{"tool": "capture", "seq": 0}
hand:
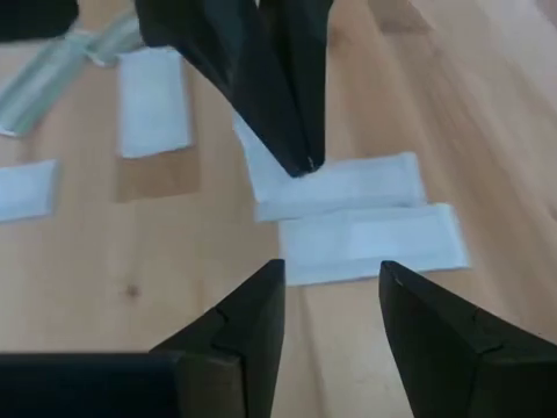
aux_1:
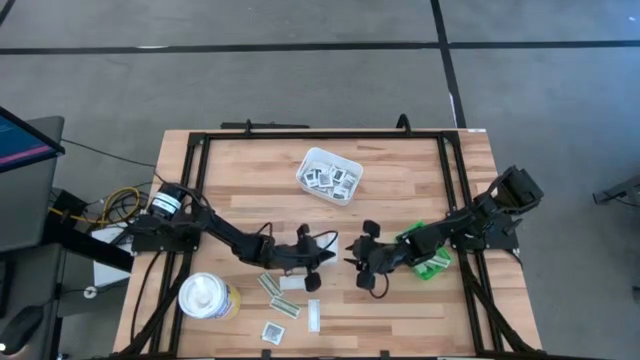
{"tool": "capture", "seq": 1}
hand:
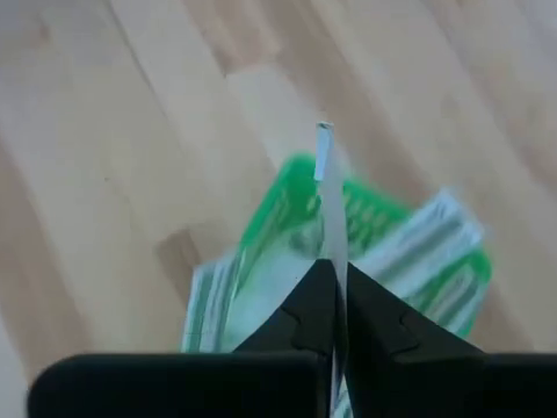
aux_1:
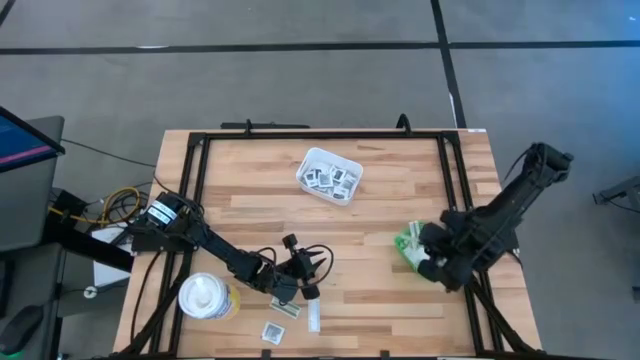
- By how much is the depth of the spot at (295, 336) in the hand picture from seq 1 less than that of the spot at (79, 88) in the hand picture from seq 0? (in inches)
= 7.2
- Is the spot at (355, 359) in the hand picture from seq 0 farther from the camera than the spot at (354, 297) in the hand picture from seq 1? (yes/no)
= yes
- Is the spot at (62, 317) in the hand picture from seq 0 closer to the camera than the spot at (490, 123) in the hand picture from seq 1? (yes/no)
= yes
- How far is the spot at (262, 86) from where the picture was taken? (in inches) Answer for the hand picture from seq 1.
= 9.8
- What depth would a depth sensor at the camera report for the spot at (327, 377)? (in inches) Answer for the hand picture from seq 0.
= 6.0
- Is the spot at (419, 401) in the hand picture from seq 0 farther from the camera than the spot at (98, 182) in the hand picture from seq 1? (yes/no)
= no
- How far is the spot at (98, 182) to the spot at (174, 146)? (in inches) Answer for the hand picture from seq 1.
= 2.0
